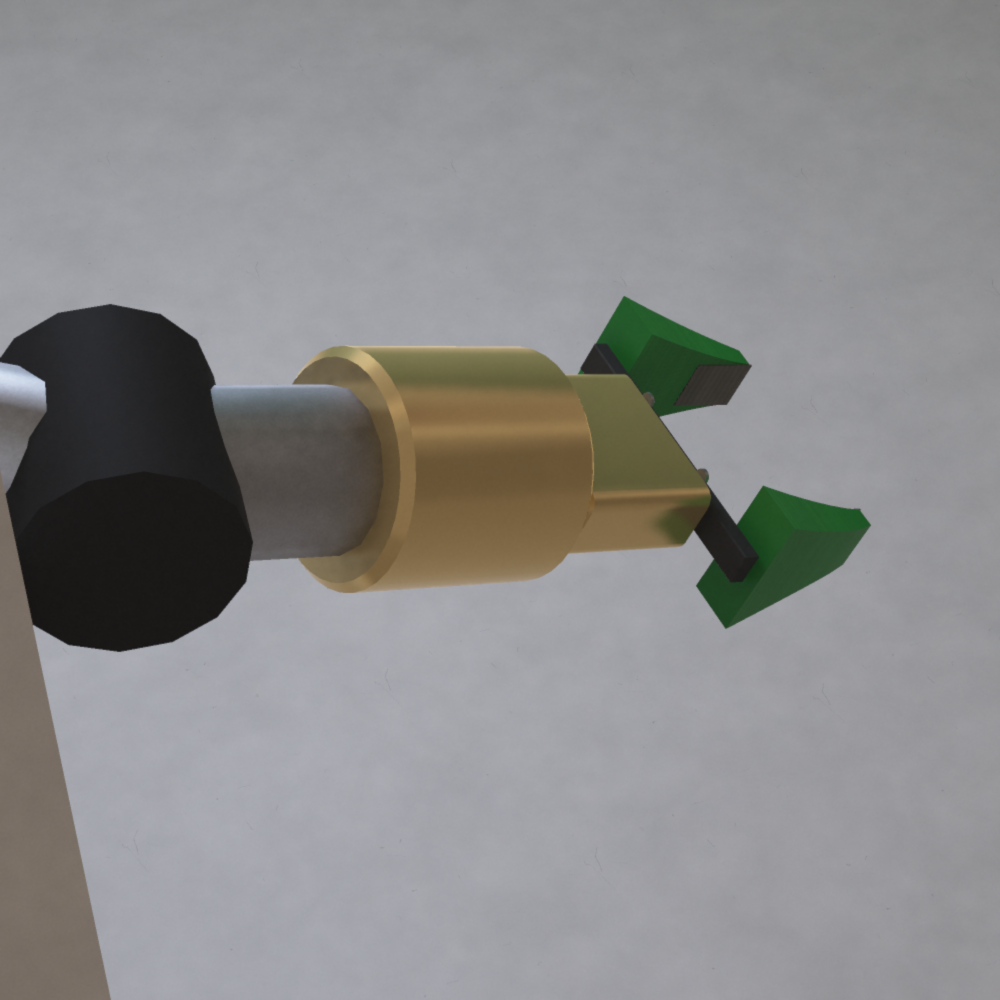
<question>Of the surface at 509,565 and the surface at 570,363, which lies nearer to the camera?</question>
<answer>the surface at 509,565</answer>
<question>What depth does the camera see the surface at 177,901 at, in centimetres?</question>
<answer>167.7 cm</answer>
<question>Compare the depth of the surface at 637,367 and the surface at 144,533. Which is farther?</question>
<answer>the surface at 637,367</answer>
